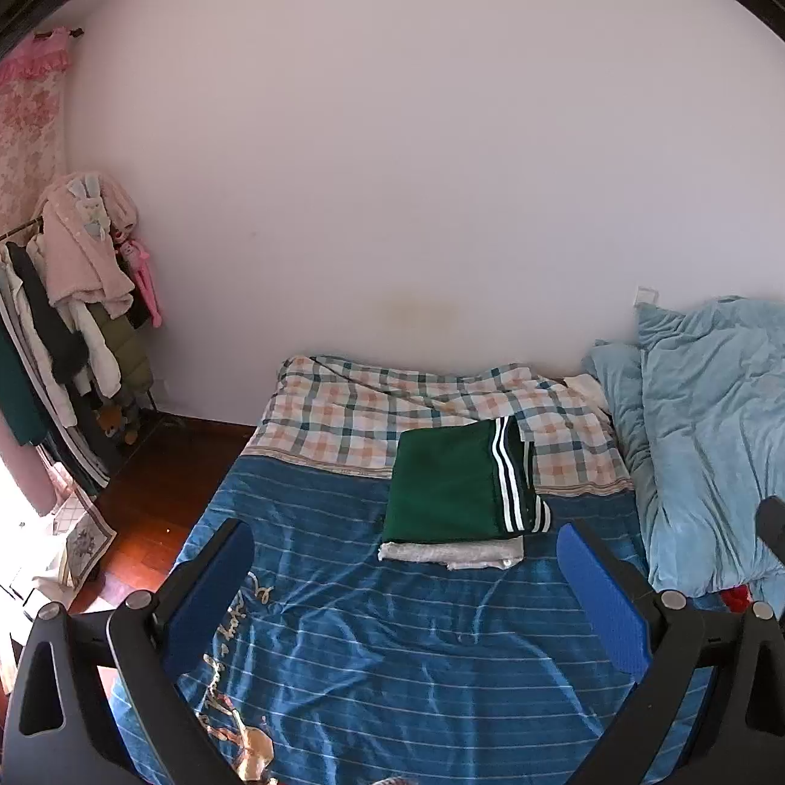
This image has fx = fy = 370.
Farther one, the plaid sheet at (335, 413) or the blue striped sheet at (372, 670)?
The plaid sheet

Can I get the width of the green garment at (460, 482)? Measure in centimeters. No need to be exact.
30 cm

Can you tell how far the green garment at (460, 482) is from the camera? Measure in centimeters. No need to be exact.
74 cm

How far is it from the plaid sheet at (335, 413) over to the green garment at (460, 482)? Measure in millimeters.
487 mm

